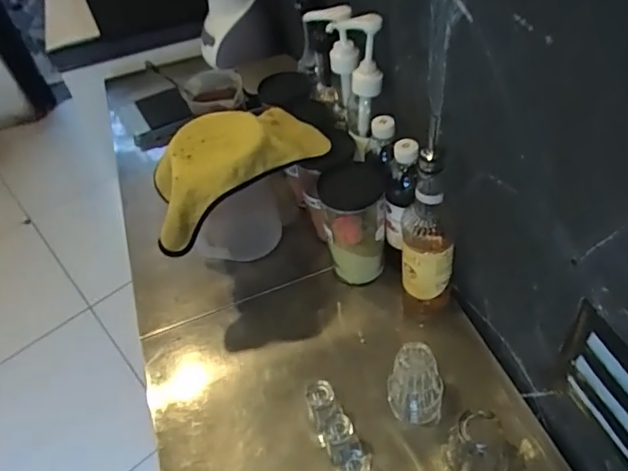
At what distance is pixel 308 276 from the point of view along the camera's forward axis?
0.85m

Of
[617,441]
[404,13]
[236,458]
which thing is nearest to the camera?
[617,441]

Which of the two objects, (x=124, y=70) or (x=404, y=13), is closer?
(x=404, y=13)

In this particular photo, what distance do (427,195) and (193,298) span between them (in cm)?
42.1

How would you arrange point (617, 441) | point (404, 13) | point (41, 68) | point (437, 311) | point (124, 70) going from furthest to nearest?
point (41, 68)
point (124, 70)
point (437, 311)
point (404, 13)
point (617, 441)

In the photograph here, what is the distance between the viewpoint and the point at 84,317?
1826 millimetres

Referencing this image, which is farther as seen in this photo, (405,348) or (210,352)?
(210,352)

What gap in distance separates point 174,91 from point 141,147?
5.59 inches

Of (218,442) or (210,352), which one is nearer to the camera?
(218,442)

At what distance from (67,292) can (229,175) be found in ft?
5.79

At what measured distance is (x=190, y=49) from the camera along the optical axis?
1.32 meters

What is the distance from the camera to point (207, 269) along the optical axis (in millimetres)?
878

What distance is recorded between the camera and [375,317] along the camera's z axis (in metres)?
0.81

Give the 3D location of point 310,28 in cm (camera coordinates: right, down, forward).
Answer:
(-0.5, -31.3, 78.1)

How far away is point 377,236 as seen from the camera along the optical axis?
2.504 ft

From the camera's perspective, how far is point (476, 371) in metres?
0.72

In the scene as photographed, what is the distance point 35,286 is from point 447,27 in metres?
2.15

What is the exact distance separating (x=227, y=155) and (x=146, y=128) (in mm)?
481

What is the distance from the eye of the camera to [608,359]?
460mm

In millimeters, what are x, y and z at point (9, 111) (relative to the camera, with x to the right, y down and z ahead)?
(-1353, -556, 2425)

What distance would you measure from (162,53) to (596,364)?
1222 mm

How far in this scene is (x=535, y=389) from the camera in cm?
63.8

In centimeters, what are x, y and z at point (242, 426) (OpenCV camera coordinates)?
(-9.4, 25.6, 71.7)
